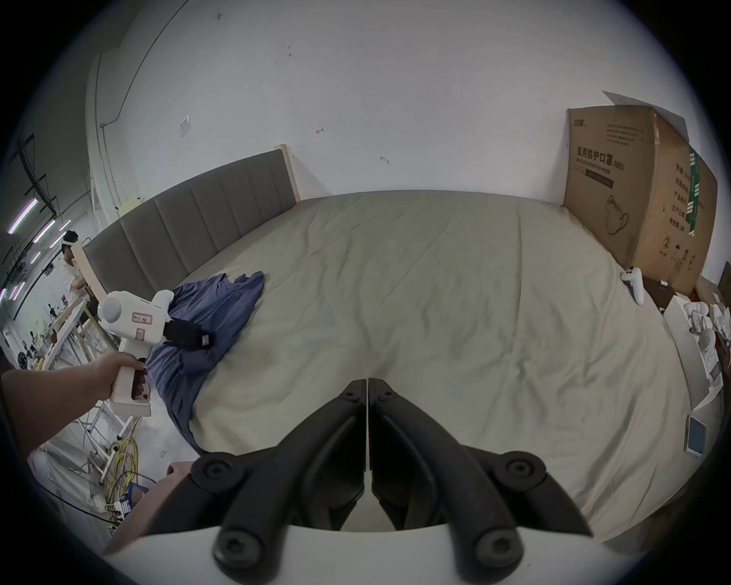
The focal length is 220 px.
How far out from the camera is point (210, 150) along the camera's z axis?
1217 mm

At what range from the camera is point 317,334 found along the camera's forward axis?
13.32 inches

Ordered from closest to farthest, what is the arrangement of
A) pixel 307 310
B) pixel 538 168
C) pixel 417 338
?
pixel 417 338, pixel 307 310, pixel 538 168

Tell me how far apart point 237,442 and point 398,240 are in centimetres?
54.4

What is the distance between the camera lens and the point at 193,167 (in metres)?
1.38

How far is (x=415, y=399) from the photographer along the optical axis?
0.23 m

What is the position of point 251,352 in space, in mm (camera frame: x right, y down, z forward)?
(-195, 102, 327)

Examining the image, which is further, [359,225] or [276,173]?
[276,173]

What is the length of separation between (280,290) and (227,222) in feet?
2.11

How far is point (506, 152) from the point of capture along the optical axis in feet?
2.34

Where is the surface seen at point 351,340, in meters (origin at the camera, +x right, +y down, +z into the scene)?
(-0.021, 0.071, 0.319)

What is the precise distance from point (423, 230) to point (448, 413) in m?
0.49

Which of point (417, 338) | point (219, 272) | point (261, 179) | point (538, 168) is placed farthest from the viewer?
point (261, 179)

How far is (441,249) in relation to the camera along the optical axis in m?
0.48

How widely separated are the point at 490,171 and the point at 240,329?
44.82 inches

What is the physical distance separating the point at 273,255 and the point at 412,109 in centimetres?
89.9

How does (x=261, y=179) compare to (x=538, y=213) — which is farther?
(x=261, y=179)

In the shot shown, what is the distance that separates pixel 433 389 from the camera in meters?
0.24

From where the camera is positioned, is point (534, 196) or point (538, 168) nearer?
point (538, 168)

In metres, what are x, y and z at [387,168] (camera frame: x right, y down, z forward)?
(0.112, -0.636, 0.987)

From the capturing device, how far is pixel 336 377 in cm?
27.3

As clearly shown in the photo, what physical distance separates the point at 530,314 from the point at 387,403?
1.094 feet

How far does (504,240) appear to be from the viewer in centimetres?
48.0
